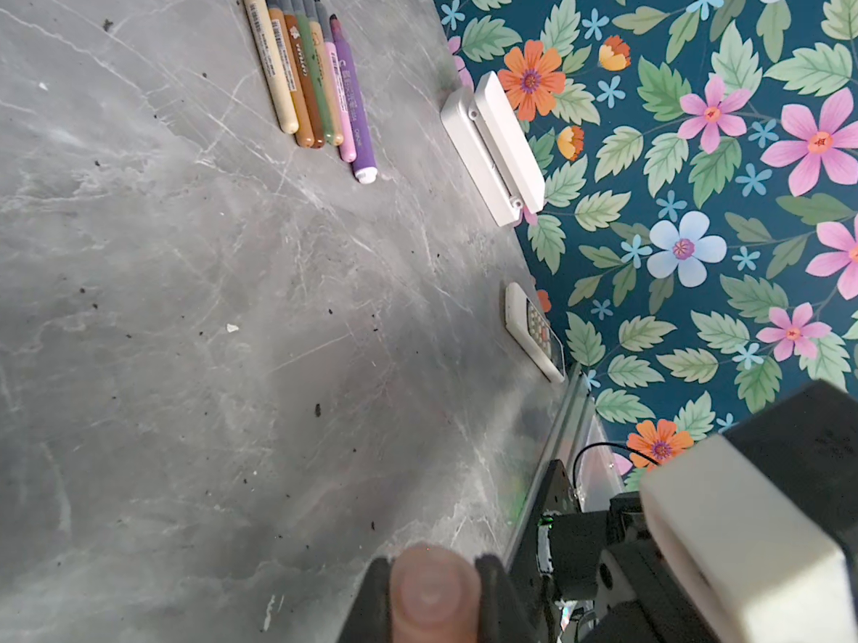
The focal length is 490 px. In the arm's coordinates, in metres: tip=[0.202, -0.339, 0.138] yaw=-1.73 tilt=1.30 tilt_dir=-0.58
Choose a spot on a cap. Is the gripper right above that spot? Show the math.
Cap: pixel (432, 594)
Going straight down, the gripper lands at: (95, 624)
Gap right in the picture ≈ -0.013 m (as if seen from straight overhead; perspective puts the point's pixel right of the landing spot)
Gap up in the picture ≈ -0.003 m
Picture right, in the arm's axes = (cos(yaw), sin(yaw)) = (cos(-1.73), sin(-1.73)) = (-0.159, -0.987)
Picture up, in the arm's axes = (-sin(yaw), cos(yaw)) = (0.987, -0.159)
Move = gap right × picture right + gap up × picture up = -0.013 × (-0.159, -0.987) + (-0.003) × (0.987, -0.159) = (-0.001, 0.013) m
Goal = tip + move = (0.202, -0.339) + (-0.001, 0.013) = (0.201, -0.326) m
Length of the move = √((-0.001)² + 0.013²) = 0.013 m
Lined up (within 0.02 m)? 0.013 < 0.02, so yes
